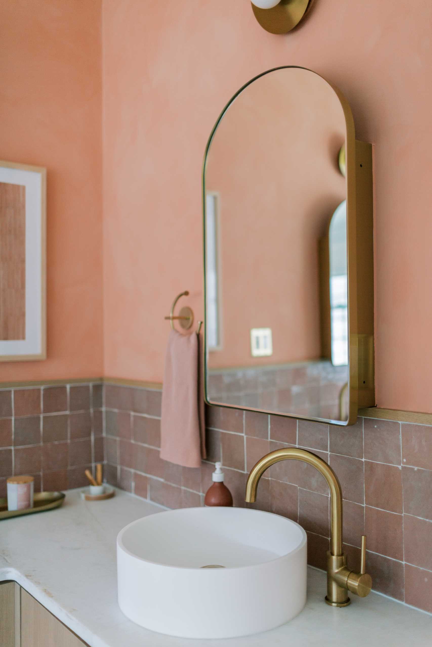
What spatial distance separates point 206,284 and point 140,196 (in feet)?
1.72

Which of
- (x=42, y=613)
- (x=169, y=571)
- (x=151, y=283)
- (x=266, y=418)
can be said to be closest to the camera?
(x=169, y=571)

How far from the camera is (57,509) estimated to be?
1.75 meters

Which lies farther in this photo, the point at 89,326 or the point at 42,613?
the point at 89,326

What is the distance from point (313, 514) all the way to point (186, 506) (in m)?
0.52

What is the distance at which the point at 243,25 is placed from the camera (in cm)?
145

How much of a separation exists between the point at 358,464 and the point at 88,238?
1.35 metres

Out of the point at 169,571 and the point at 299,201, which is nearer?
the point at 169,571

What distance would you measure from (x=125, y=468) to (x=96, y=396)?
293 millimetres

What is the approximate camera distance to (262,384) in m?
1.40

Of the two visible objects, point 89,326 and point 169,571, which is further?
point 89,326

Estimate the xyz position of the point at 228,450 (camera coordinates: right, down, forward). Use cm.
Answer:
(3, 35, 149)

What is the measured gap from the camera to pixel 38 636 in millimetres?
1188

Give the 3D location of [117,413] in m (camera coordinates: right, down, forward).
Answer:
(-0.35, 0.33, 1.98)

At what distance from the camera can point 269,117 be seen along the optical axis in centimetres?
137

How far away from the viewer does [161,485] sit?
1749 millimetres

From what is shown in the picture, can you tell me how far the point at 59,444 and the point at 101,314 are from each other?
0.50 metres

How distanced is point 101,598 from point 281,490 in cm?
47

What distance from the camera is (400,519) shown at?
3.49 ft

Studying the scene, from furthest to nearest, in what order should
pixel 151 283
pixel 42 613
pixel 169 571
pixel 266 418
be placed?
pixel 151 283 → pixel 266 418 → pixel 42 613 → pixel 169 571

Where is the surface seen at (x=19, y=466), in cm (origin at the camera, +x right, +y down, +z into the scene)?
(-66, 49, 185)

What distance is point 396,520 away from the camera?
1.07 metres

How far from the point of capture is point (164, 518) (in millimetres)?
1280
